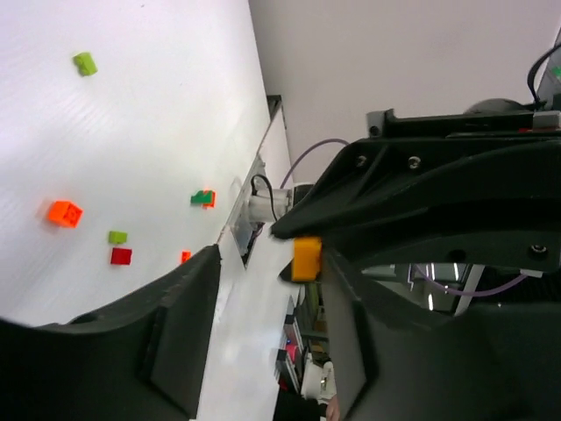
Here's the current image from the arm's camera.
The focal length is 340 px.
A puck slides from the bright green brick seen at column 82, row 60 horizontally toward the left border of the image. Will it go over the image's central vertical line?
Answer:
no
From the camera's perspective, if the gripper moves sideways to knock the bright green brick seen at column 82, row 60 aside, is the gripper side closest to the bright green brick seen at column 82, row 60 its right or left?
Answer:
left
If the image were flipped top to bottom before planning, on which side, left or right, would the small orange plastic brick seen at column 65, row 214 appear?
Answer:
left
